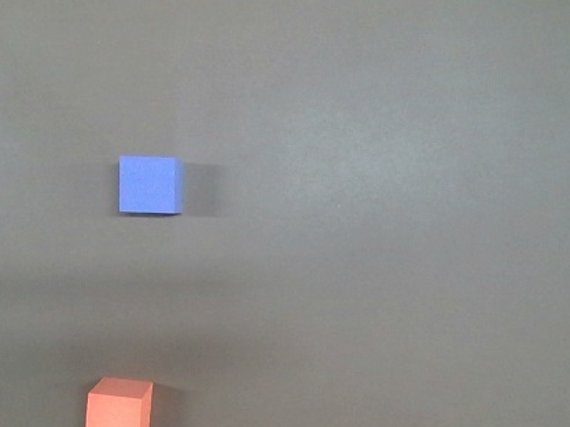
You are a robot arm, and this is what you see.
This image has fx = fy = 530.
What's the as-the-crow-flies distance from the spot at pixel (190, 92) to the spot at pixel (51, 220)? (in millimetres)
223 mm.
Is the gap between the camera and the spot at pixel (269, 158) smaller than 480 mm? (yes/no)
No.
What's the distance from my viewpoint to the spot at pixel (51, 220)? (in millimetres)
619 mm.
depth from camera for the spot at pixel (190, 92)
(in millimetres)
621 mm.
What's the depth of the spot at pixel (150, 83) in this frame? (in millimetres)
619 mm.
